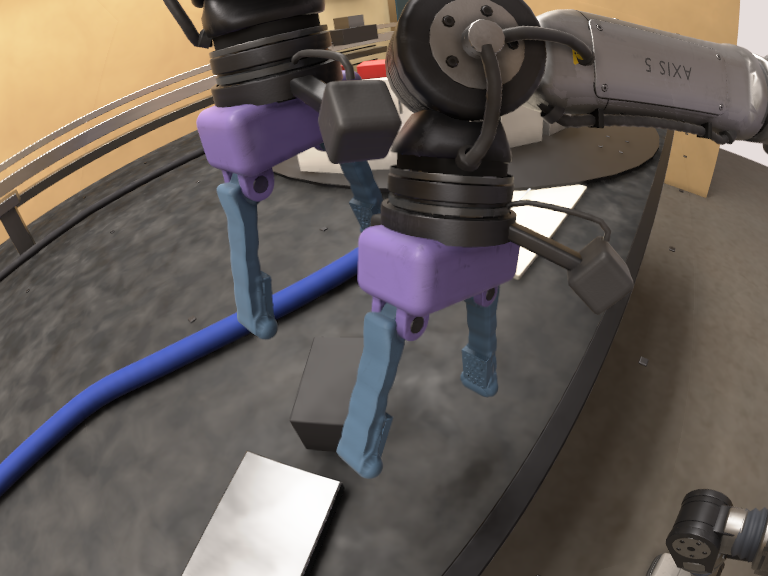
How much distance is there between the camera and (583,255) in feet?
0.543

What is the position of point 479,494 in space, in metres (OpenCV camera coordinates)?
(0.073, 0.159, 0.269)

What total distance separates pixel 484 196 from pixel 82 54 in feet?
6.984

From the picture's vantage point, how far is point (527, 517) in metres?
0.889

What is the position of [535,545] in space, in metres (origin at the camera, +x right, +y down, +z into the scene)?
(0.395, 0.671, 0.823)

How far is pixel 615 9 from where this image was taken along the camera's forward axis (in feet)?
5.798

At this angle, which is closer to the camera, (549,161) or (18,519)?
(18,519)

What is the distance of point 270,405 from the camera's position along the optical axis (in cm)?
35.6

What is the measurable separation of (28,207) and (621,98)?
86.60 inches

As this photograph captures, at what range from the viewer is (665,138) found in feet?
2.556

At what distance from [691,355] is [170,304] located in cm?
164.4

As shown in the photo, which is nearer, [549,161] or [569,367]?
[569,367]

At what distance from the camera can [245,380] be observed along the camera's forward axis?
1.255ft

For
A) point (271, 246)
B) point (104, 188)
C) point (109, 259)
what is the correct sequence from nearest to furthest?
point (271, 246)
point (109, 259)
point (104, 188)

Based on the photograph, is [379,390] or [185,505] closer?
[379,390]

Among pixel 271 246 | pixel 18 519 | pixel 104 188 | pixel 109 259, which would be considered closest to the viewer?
pixel 18 519

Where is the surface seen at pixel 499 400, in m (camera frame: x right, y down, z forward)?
(0.103, 0.101, 0.333)

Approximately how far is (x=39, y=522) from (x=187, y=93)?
1053 millimetres

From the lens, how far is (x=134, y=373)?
36.9 cm

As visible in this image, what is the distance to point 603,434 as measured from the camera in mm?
1033

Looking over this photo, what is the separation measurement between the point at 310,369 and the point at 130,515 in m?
0.226

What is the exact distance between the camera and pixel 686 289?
1.440m

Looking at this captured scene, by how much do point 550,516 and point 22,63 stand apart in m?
2.660
